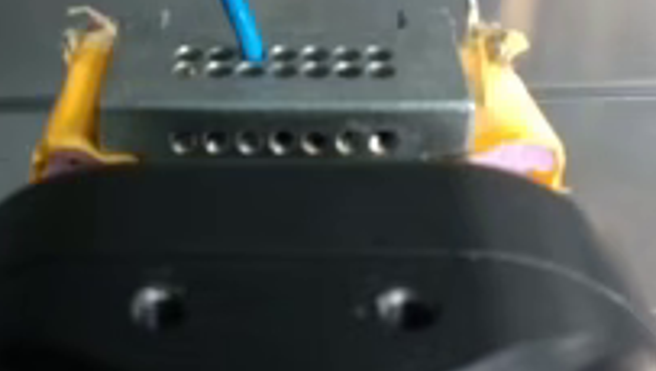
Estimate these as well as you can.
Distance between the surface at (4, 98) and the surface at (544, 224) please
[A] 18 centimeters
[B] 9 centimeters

[A]

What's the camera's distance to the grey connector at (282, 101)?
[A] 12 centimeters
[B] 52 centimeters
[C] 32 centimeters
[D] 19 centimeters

[A]

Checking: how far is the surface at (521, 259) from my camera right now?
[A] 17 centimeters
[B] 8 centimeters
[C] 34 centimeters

[B]

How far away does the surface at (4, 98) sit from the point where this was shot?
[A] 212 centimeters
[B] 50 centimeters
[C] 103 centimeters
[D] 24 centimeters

[D]

